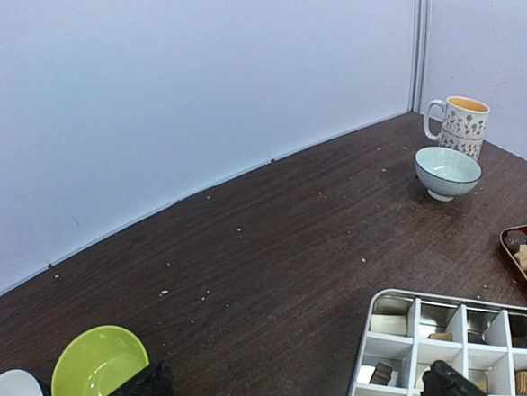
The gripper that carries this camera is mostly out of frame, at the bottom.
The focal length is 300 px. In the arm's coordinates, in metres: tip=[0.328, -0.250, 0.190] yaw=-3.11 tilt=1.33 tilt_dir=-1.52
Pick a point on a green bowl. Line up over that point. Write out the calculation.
Green bowl: pixel (97, 370)
Spot straight below the gripper: below the picture
Error right in the picture ≈ -0.223 m
Error up in the picture ≈ 0.056 m
Picture right, in the arm's axes = (cos(yaw), sin(yaw)) = (cos(-3.11), sin(-3.11)) = (-1.000, -0.032)
Picture up, in the arm's axes = (-sin(yaw), cos(yaw)) = (0.032, -1.000)
Move = error right * picture right + error up * picture up = -0.223 * (-1.000, -0.032) + 0.056 * (0.032, -1.000) = (0.225, -0.049) m
New position = tip + move = (0.328, -0.250) + (0.225, -0.049) = (0.553, -0.299) m
Length of the move = sqrt(0.225^2 + (-0.049)^2) = 0.230 m
Lined up already (within 0.02 m)? 0.230 >= 0.02, so no
